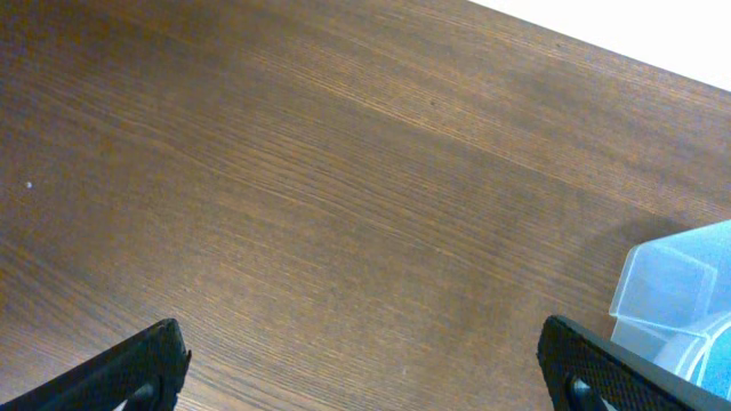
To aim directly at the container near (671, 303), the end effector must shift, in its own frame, down.
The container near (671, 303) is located 33.3 centimeters from the end effector's fingertips.
